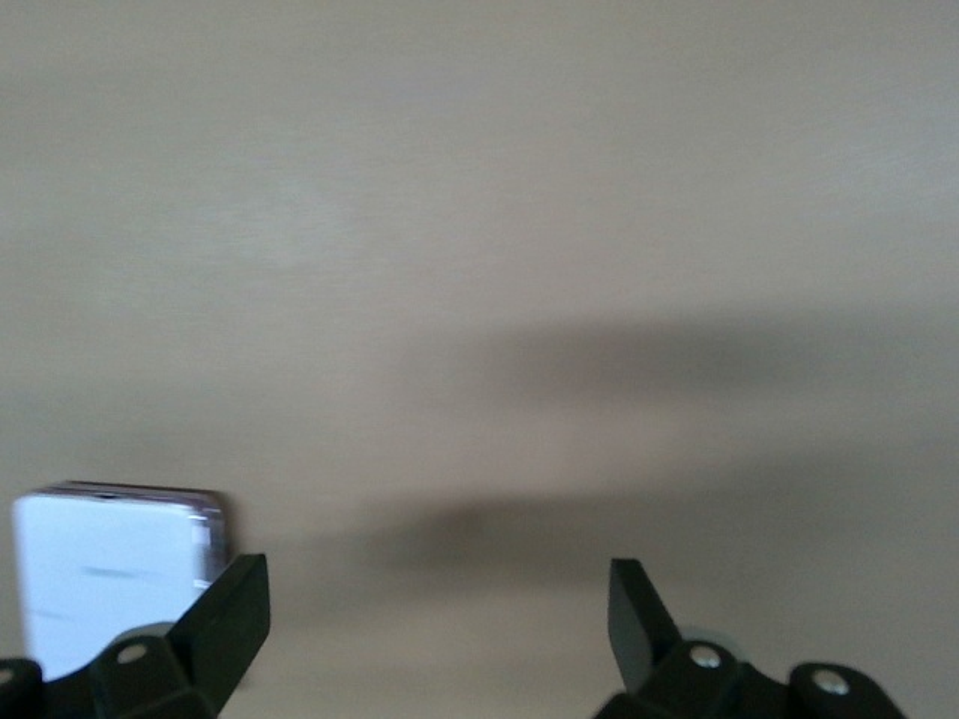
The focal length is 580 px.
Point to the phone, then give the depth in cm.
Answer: <104, 577>, 22 cm
